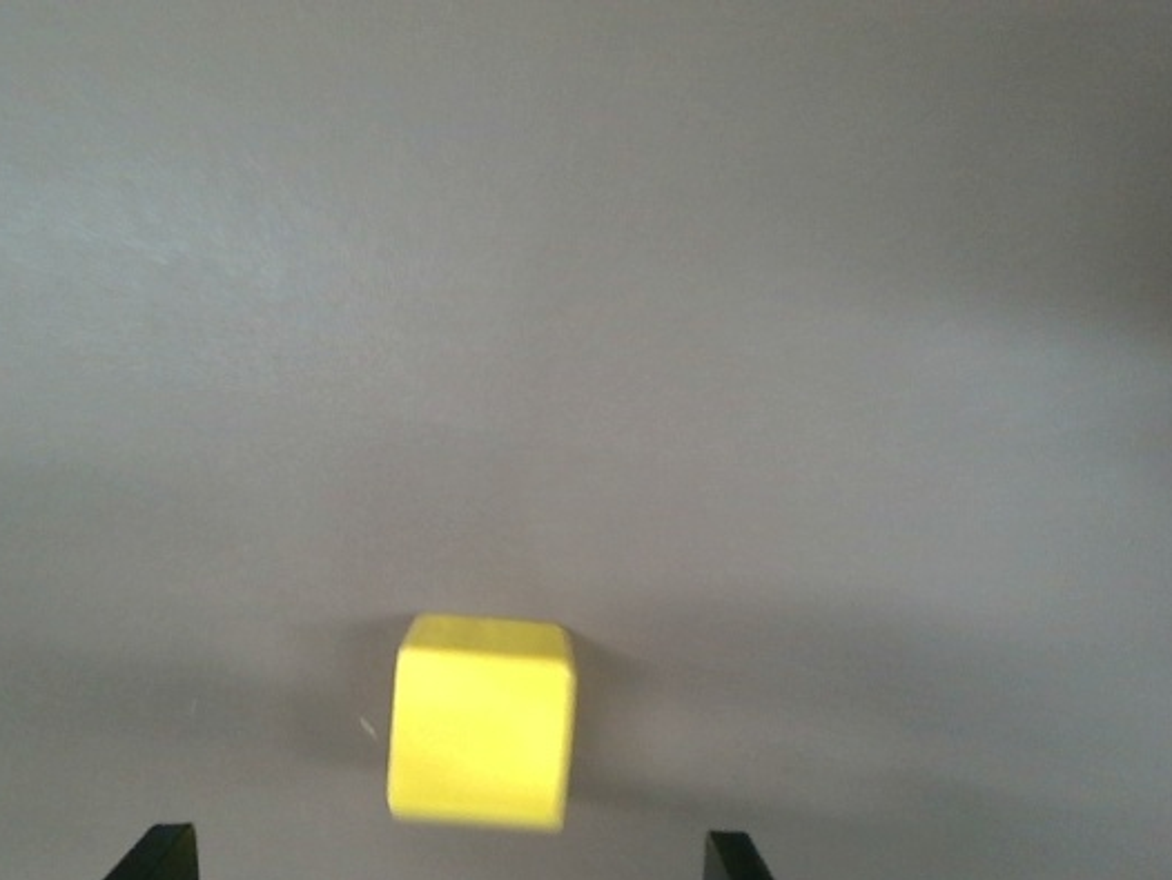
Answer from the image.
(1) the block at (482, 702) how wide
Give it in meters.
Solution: 0.050 meters
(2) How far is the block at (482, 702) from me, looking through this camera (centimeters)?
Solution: 24.1 centimeters
